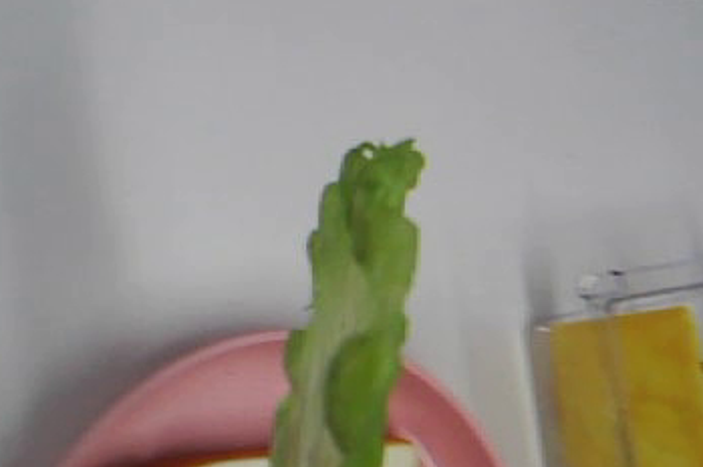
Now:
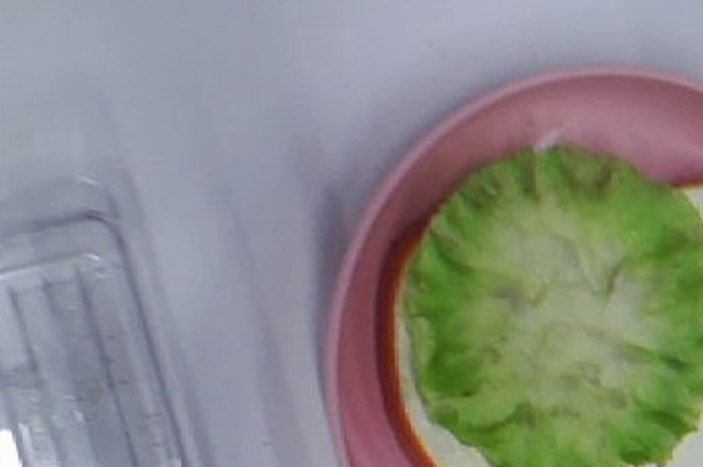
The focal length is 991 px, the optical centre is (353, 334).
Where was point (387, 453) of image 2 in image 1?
out of view
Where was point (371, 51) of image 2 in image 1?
[62, 282]
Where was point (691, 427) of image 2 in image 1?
out of view
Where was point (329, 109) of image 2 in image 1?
[8, 343]
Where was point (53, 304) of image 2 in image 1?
out of view
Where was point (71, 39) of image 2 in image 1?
out of view
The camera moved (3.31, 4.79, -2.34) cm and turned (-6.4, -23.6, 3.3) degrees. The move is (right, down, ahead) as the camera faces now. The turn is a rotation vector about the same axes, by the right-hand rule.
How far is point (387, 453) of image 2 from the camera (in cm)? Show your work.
Same point in image 1: out of view, so can't triangulate
Depth: about 34.1 cm
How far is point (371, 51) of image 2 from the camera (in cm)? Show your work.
Same point in image 1: (62, 282)
Lens distortion: small
With the camera's turn undone = (62, 282) rotated by (6.4, 23.6, -3.3) degrees = (472, 177)
Parallax in y = 177 - 51 = 126 px
Pixels from centre = 177 - 334 = -157 px
Depth = (focal length * move down - pixels from centre * move ahead) / parallax = (991 * 4.79 - (-157) * (-2.34)) / 126 = (4746.89 - 367.38) / 126 = 4379.51 / 126 = 34.8 cm
